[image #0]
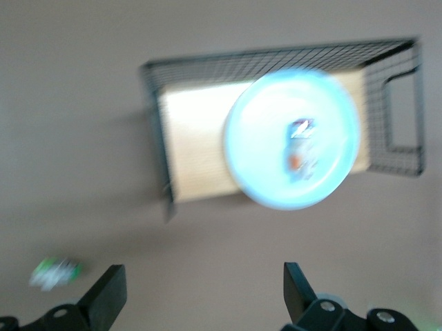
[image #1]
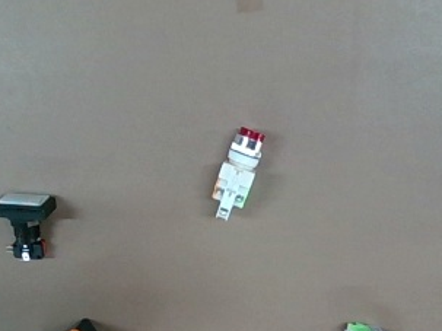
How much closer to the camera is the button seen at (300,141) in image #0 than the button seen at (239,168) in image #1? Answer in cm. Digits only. 13
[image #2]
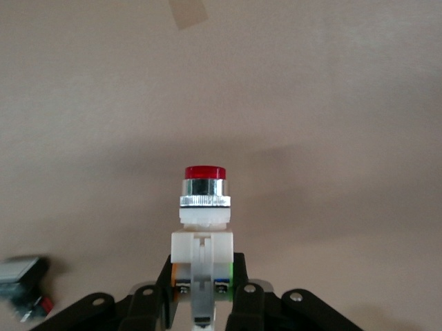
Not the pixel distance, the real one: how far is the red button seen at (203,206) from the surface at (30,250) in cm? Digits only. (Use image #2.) 22
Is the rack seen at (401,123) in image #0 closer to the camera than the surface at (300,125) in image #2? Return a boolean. false
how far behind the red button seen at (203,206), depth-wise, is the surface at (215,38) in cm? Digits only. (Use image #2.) 6
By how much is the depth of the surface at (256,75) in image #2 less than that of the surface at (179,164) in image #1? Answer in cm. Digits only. 34
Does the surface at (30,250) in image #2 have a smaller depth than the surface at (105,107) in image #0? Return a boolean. true
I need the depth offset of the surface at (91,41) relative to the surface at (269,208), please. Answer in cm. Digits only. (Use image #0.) -9
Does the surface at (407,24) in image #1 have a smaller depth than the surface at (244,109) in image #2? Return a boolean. false
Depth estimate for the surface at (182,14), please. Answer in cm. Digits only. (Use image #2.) 19
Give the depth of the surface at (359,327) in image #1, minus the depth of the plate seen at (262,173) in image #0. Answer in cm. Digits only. 15
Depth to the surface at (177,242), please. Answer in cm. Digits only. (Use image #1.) 54
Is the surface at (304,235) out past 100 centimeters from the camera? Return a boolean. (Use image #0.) false
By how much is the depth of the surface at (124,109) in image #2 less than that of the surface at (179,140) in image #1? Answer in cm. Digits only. 32
